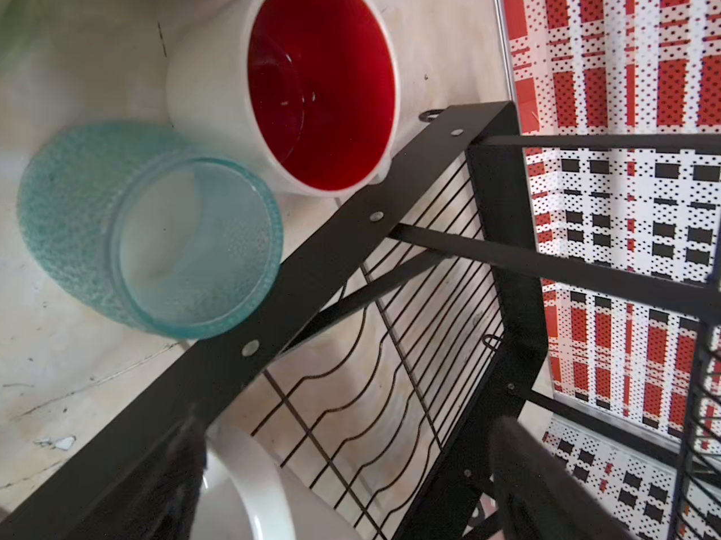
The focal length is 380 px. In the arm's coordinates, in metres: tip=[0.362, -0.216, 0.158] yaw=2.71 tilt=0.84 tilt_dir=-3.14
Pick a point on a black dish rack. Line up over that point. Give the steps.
Black dish rack: pixel (325, 253)
Where the gripper would land: (146, 300)
Offset right in the picture ≈ 0.075 m
Offset up in the picture ≈ 0.019 m
Picture right, in the arm's axes = (cos(yaw), sin(yaw)) = (cos(2.71), sin(2.71)) = (-0.908, 0.418)
Picture up, in the arm's axes = (-sin(yaw), cos(yaw)) = (-0.418, -0.908)
Move = offset right × picture right + offset up × picture up = 0.075 × (-0.908, 0.418) + 0.019 × (-0.418, -0.908) = (-0.076, 0.014) m
Target = tip + move = (0.362, -0.216) + (-0.076, 0.014) = (0.286, -0.202) m
Length of the move = √((-0.076)² + 0.014²) = 0.077 m
Lined up before the move (within 0.02 m)? 0.077 ≥ 0.02, so no
